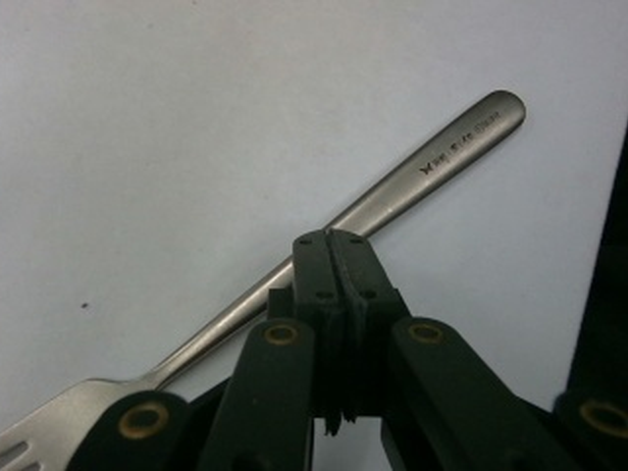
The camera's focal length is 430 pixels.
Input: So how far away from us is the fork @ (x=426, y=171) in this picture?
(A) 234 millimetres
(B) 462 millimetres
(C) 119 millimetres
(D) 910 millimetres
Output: (C) 119 millimetres
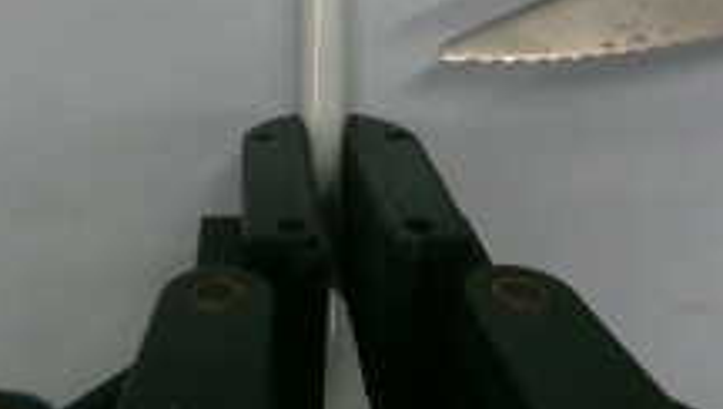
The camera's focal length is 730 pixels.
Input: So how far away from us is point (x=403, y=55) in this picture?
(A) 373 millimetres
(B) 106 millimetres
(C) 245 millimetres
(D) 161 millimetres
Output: (B) 106 millimetres
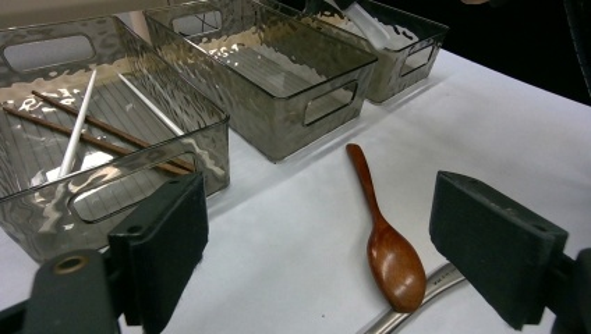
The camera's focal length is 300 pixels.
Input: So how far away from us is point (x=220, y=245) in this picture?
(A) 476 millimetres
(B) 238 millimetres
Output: (B) 238 millimetres
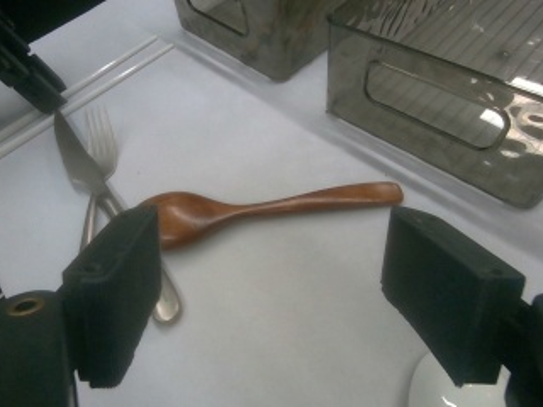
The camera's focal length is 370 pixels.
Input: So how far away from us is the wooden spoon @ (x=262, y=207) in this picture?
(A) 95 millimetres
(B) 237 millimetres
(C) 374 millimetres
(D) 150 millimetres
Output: (B) 237 millimetres
